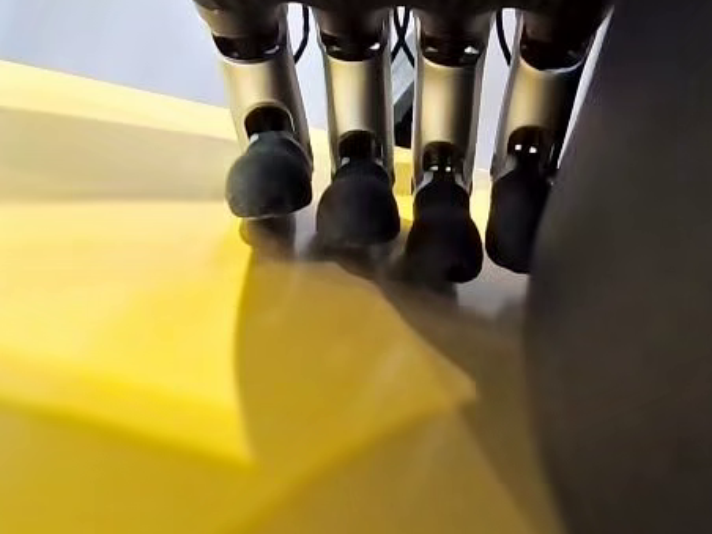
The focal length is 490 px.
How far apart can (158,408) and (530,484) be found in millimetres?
59

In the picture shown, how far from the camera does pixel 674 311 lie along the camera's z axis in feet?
0.198

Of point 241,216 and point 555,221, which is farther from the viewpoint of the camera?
point 241,216

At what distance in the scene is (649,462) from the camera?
0.062 meters

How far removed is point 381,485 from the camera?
72mm

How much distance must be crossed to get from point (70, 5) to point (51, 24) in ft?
0.141

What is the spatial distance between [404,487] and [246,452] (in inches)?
0.94

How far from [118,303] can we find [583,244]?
80 millimetres

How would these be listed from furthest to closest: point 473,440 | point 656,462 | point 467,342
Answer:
point 467,342
point 473,440
point 656,462

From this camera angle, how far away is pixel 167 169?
5.88 inches

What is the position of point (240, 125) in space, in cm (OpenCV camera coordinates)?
(-2.7, -3.3, 11.7)

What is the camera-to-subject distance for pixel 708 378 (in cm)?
5.6

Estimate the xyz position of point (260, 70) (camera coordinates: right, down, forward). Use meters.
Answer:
(-0.020, -0.041, 0.105)

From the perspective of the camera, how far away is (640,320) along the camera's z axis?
0.065 m

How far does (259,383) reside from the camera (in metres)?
0.083

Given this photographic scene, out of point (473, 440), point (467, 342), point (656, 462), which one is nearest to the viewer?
point (656, 462)

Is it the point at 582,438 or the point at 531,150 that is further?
the point at 531,150

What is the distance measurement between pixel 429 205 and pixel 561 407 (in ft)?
0.200

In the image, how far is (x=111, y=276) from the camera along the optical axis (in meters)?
0.096

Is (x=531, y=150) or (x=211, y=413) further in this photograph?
(x=531, y=150)

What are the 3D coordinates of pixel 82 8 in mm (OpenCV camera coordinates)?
(-410, -389, 787)

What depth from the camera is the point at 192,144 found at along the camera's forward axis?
17.6cm
